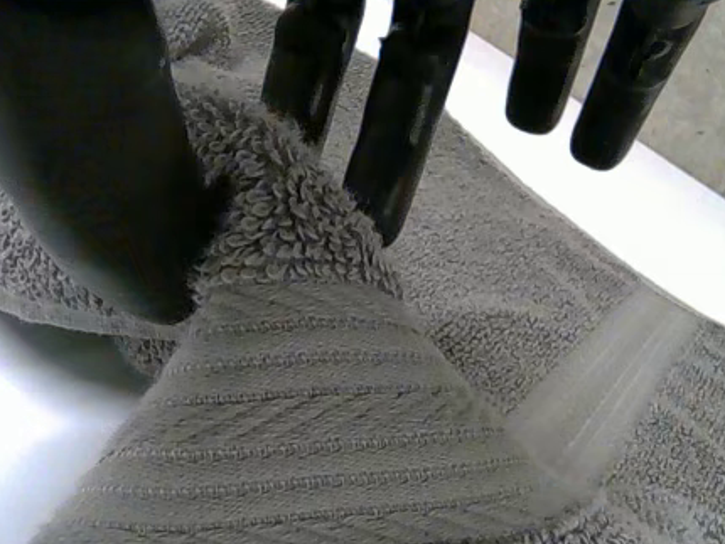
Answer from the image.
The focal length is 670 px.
Q: Tell me whether the point at (x=714, y=265) is closer to the camera than the point at (x=498, y=10).
A: Yes
Q: Find the distance between the point at (x=722, y=287) and the camera. [meters]
A: Approx. 0.503 m
Q: Check whether the distance from the camera to the point at (x=590, y=201) exceeds 0.3 m.
A: Yes
Q: dist the point at (x=590, y=201) to the point at (x=714, y=265), in meters?
A: Approx. 0.105 m
